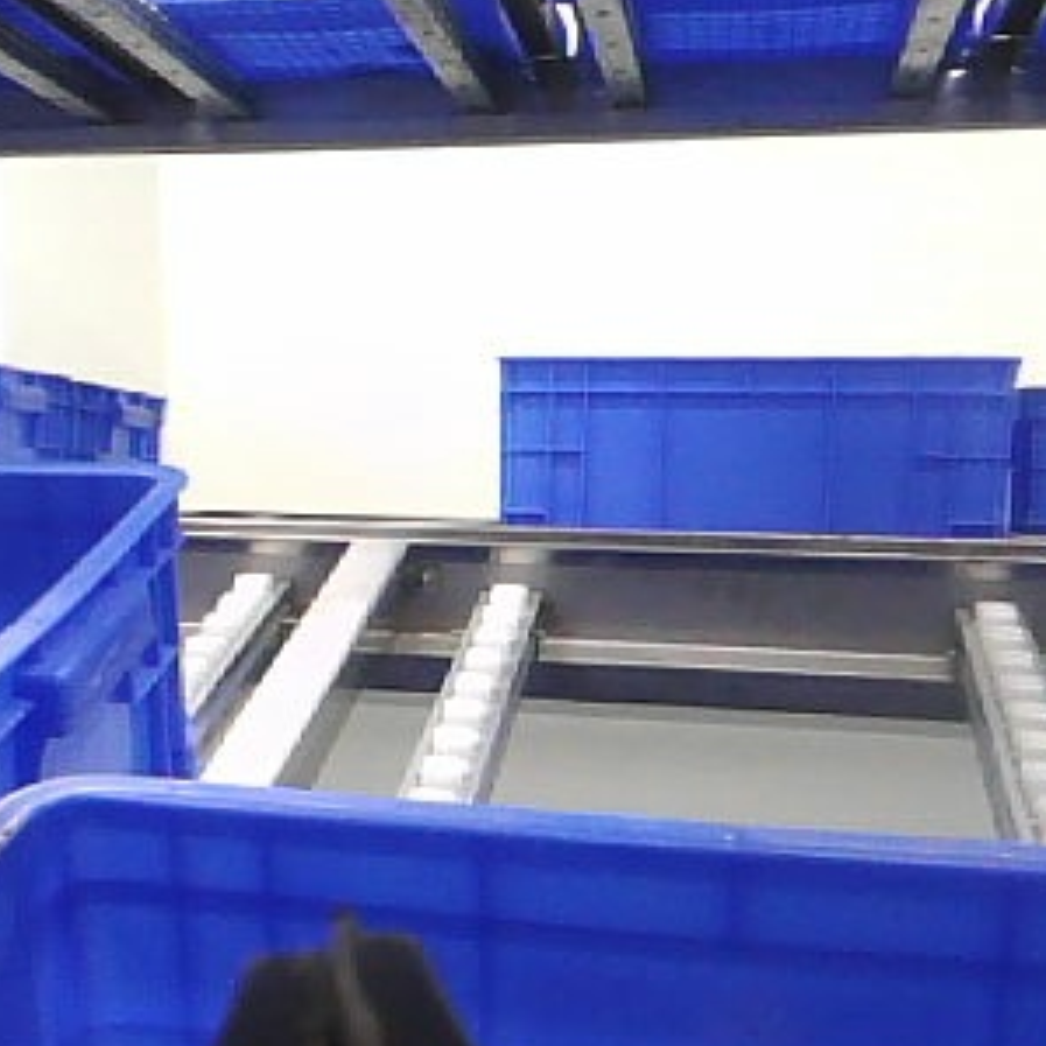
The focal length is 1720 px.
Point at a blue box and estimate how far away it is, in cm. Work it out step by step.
Location: (617, 442)
Edge pixels: (502, 446), (1009, 446)
Size in pixels = 1009 − 502 = 507 px
Actual size ≈ 41.6 cm
Distance = focal length × actual size / size in pixels = 1720 × 41.6 / 507 = 141.1 cm
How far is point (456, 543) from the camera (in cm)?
118.8
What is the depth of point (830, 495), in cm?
146.5
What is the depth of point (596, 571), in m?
1.16
